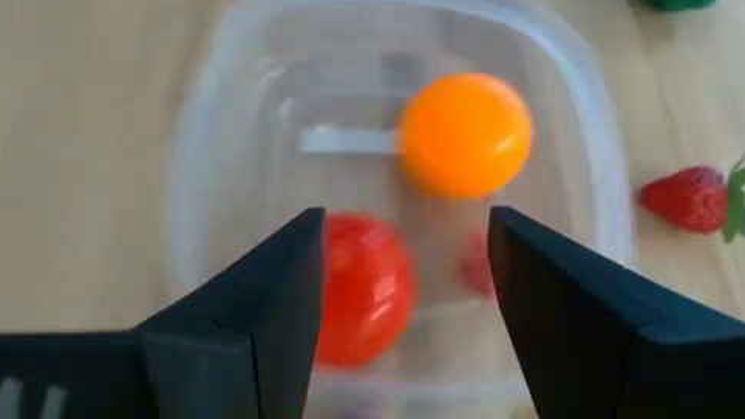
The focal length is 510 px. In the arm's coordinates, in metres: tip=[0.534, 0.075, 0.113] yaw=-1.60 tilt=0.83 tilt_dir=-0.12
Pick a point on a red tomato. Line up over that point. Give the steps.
Red tomato: at (360, 288)
Where the gripper would land: (378, 288)
Error right in the image ≈ -0.006 m
Error up in the image ≈ 0.000 m
Image right, in the arm's axes = (cos(yaw), sin(yaw)) = (cos(-1.60), sin(-1.60)) = (-0.029, -1.000)
Image up, in the arm's axes = (-sin(yaw), cos(yaw)) = (1.000, -0.029)
Move = error right · image right + error up · image up = -0.006 · (-0.029, -1.000) + 0.000 · (1.000, -0.029) = (0.000, 0.006) m
Goal = tip + move = (0.534, 0.075) + (0.000, 0.006) = (0.534, 0.081) m
Length of the move = √(0.000² + 0.006²) = 0.006 m
Lined up before the move (within 0.02 m)? 0.006 < 0.02, so yes
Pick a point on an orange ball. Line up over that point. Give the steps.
Orange ball: at (466, 136)
Where the gripper would land: (378, 288)
Error right in the image ≈ 0.036 m
Error up in the image ≈ 0.060 m
Image right, in the arm's axes = (cos(yaw), sin(yaw)) = (cos(-1.60), sin(-1.60)) = (-0.029, -1.000)
Image up, in the arm's axes = (-sin(yaw), cos(yaw)) = (1.000, -0.029)
Move = error right · image right + error up · image up = 0.036 · (-0.029, -1.000) + 0.060 · (1.000, -0.029) = (0.059, -0.038) m
Goal = tip + move = (0.534, 0.075) + (0.059, -0.038) = (0.593, 0.037) m
Length of the move = √(0.059² + (-0.038)²) = 0.070 m
Lined up before the move (within 0.02 m)? 0.070 ≥ 0.02, so no
